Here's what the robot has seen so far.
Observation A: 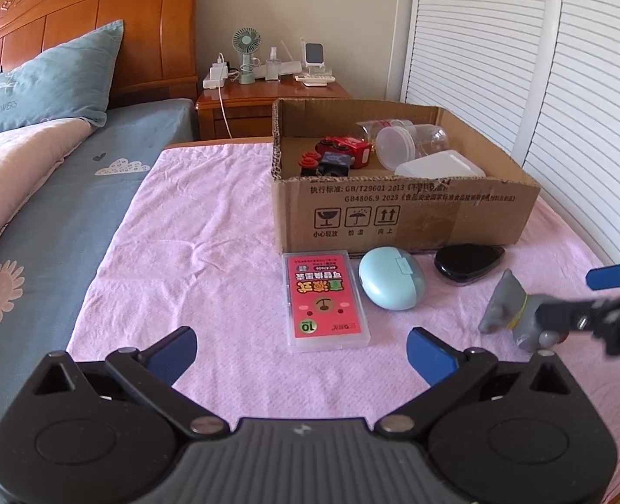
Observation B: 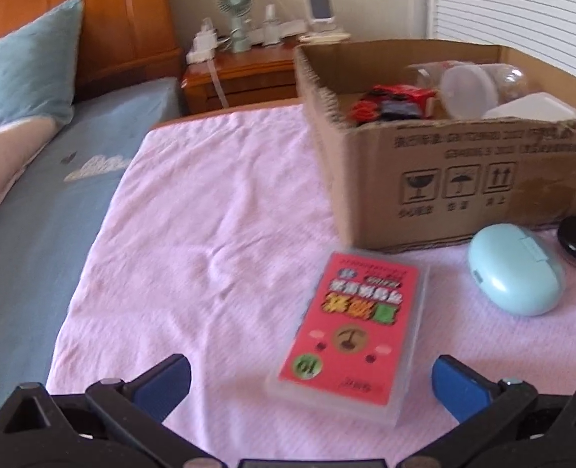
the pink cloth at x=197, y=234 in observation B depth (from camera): 23.6 centimeters
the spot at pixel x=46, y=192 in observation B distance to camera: 51.3 centimeters
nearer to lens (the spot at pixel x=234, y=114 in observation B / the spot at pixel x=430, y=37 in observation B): the spot at pixel x=234, y=114 in observation B
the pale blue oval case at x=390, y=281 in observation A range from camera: 23.3 centimeters
